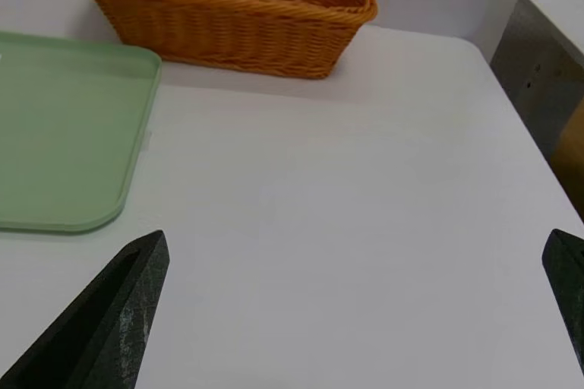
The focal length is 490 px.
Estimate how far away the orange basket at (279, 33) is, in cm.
49.8
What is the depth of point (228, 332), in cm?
32.3
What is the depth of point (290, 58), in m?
0.52
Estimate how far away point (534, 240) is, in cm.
43.0
